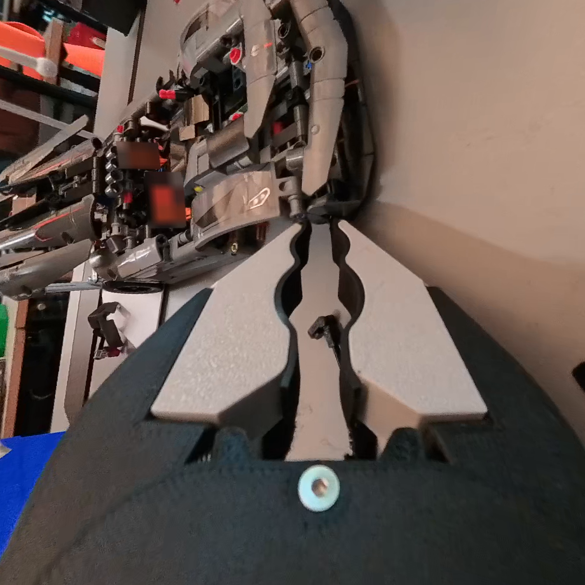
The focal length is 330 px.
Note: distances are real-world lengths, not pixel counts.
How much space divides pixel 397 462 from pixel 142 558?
0.037 meters

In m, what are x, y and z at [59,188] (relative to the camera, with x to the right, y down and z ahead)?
(-0.151, -0.071, 0.228)

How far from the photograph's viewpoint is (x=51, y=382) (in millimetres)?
1644

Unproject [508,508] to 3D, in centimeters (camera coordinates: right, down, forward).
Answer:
(3.1, 3.0, 4.8)

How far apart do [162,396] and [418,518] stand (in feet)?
0.164

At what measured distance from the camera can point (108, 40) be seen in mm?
480

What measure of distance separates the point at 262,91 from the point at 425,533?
0.134m

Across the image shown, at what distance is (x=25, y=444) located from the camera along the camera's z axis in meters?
0.474

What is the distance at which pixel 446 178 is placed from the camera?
0.378 ft

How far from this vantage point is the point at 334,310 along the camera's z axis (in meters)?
0.157

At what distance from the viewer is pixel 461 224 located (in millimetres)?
111

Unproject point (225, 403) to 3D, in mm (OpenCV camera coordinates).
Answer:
(-12, 21, 69)

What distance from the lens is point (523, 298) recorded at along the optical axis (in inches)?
3.86

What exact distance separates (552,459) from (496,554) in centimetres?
2.1

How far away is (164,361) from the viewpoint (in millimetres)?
78

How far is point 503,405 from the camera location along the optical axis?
0.064 m

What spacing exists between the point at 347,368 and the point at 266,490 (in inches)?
1.13
